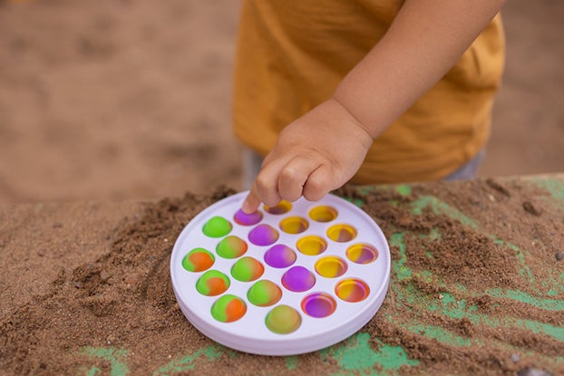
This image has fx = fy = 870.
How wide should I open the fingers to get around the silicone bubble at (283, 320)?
0.020 meters
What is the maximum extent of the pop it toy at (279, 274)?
0.126 meters
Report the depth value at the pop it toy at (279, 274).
0.509 meters
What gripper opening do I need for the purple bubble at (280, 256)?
0.018 meters
